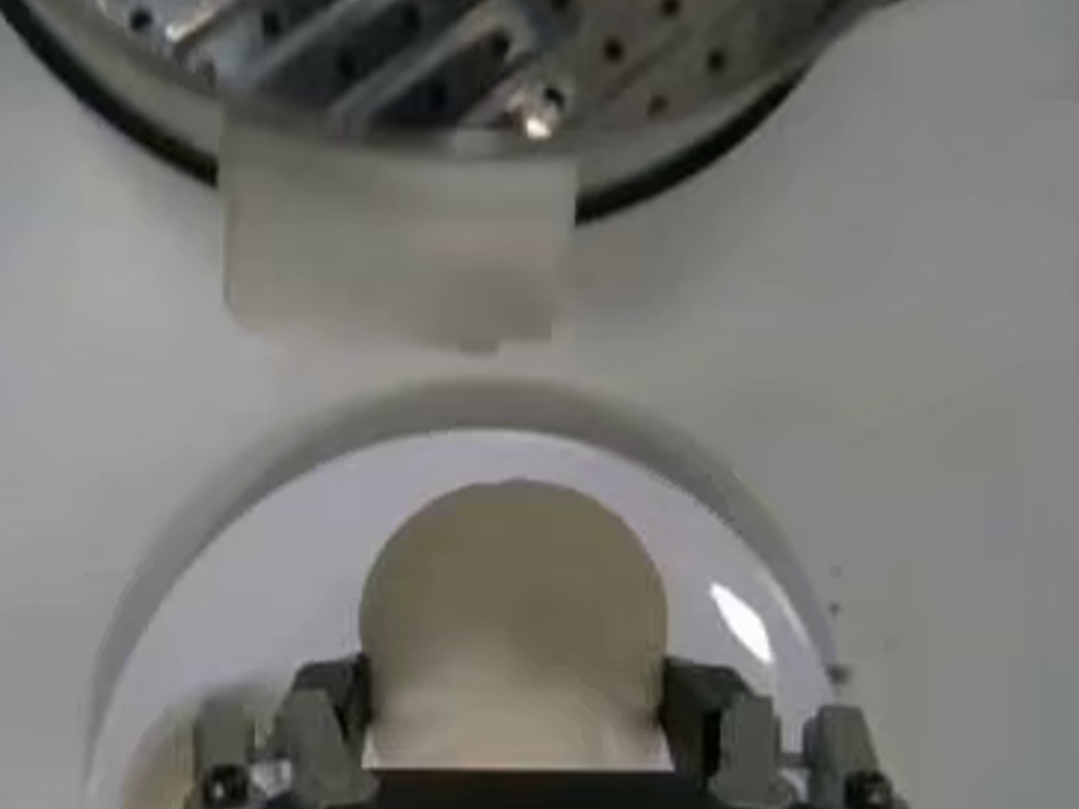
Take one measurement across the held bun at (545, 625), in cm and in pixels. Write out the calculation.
True span ~ 7.3 cm
Opposite edges: (360, 625), (668, 625)
Span in pixels = 668 - 360 = 308 px
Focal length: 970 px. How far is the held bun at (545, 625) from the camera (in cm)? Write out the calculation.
Distance = focal length * true span / span in pixels = 970 * 7.3 / 308 = 23.0 cm
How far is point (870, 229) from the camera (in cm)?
46.3
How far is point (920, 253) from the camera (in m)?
0.466
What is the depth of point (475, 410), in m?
0.431
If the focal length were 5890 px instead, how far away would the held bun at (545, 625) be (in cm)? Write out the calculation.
Distance = focal length * true span / span in pixels = 5890 * 7.3 / 308 = 139.6 cm
